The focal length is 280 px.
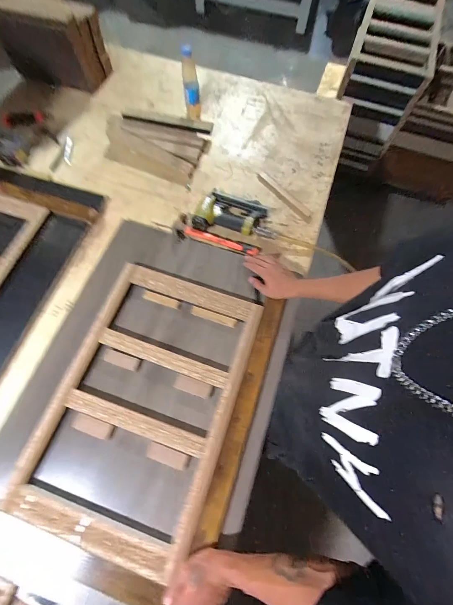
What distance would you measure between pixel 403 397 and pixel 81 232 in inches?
32.75

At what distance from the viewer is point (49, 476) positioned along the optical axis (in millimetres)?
554

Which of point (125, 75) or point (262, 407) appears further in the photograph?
point (125, 75)

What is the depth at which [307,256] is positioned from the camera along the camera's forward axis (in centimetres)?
78.6

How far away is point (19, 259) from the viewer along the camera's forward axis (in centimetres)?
72.4

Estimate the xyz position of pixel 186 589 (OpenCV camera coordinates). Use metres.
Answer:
(-0.067, 0.484, 0.468)

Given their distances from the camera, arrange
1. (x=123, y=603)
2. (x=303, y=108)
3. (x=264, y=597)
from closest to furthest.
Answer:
1. (x=264, y=597)
2. (x=123, y=603)
3. (x=303, y=108)

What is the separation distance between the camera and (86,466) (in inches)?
22.44

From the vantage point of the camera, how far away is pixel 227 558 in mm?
476

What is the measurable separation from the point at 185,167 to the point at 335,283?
1.993ft

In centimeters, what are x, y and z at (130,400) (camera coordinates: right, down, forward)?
(-21.4, 21.9, 62.0)

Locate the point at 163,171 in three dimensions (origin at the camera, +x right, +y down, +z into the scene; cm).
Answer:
(-20.2, -42.0, 88.5)

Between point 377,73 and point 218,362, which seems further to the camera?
point 377,73

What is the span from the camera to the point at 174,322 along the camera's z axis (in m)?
0.692

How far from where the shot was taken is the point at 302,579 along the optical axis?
1.228 ft

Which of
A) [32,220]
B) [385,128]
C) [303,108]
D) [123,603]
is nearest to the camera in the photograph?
[123,603]

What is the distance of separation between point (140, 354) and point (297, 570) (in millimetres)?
467

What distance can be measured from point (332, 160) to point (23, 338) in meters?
1.060

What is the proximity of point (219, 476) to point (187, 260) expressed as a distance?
0.518 m

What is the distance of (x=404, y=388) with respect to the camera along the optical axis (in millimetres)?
226

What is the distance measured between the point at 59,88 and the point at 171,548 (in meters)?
1.383

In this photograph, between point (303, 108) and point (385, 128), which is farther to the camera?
point (385, 128)

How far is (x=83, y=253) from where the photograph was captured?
2.505 ft
